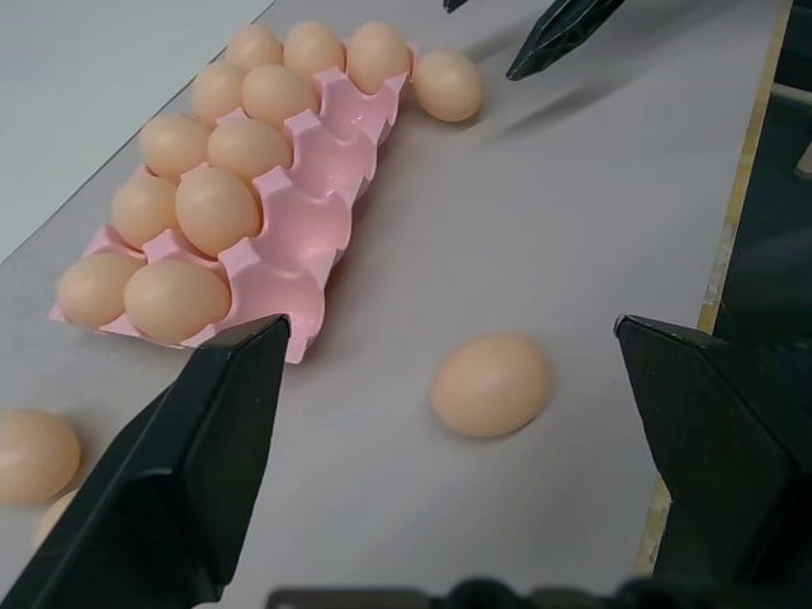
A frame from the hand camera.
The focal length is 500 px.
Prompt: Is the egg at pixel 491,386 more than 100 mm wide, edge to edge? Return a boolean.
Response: false

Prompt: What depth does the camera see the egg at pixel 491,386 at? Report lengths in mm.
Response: 179 mm

